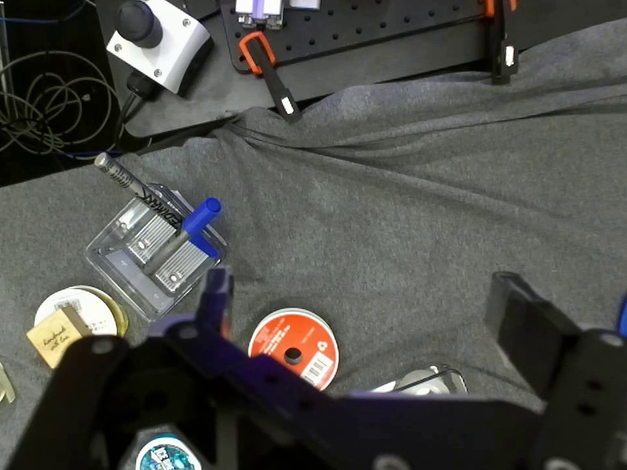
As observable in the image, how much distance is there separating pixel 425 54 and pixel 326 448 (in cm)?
53.5

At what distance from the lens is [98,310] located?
55.1 cm

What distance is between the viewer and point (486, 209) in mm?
549

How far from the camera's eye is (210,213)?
1.340 ft

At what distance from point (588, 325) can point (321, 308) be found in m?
0.296

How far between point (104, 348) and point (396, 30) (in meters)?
0.511

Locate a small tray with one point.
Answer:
[145, 297]

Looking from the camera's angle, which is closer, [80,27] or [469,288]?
[469,288]

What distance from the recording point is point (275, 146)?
0.536 metres

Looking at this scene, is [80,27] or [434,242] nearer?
[434,242]

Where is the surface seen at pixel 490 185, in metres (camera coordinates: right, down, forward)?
(0.194, -0.055, 0.547)

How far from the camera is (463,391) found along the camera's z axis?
0.562 metres

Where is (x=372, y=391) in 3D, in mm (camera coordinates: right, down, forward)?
(68, 184, 566)

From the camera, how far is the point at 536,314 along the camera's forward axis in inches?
5.46

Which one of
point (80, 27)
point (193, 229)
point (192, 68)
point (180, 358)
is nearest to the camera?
point (180, 358)

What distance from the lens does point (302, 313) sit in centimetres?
54.1

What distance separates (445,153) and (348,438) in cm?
50.1

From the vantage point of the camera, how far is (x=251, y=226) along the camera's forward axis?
0.552 meters
